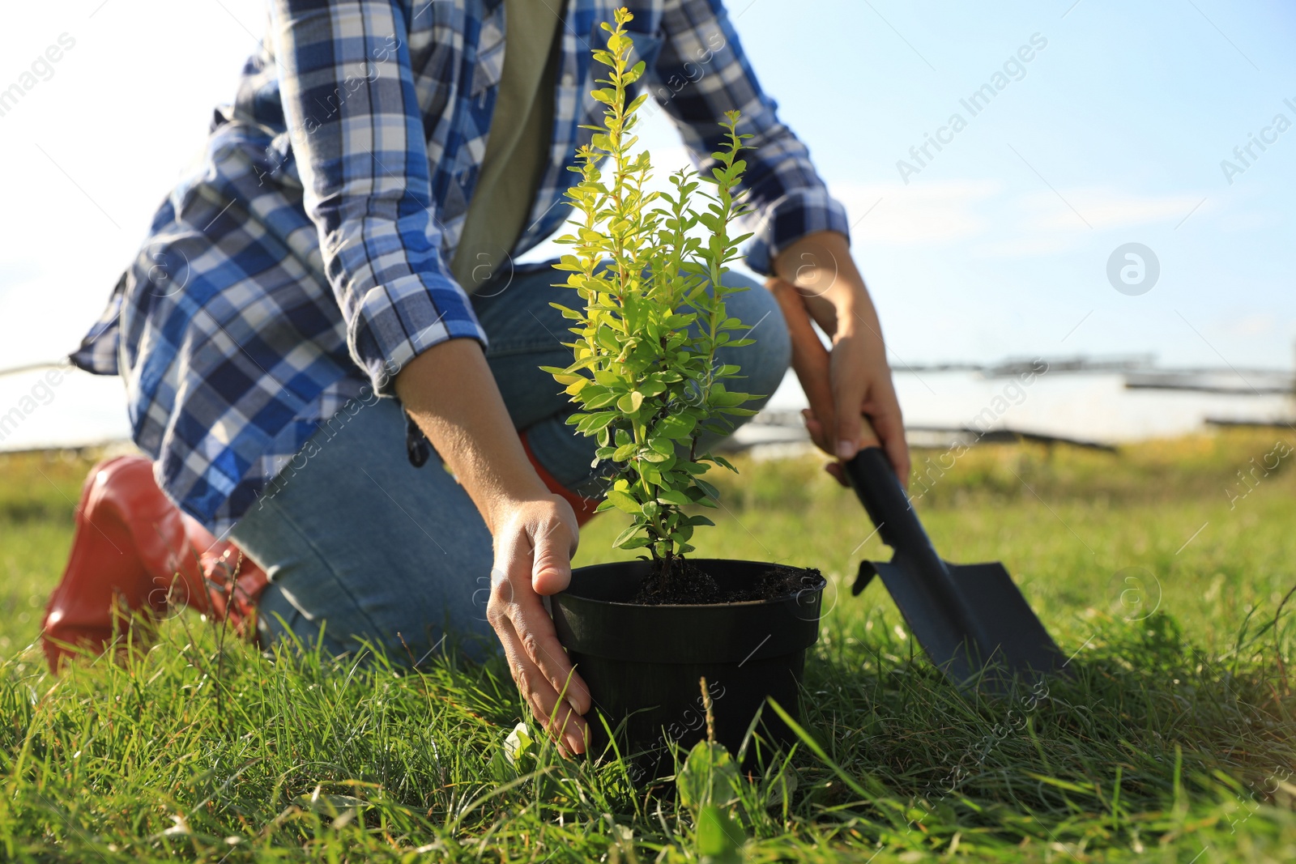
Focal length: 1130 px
Along the camera's viewing axis, the red rubber boot near (130, 563) is 110.8 cm out.
The camera sees the blue jeans at a depth of 95.4 cm.
The distance of the black plastic pot near (682, 654) from the blue jeans near (423, 518) is about 36.9 cm.
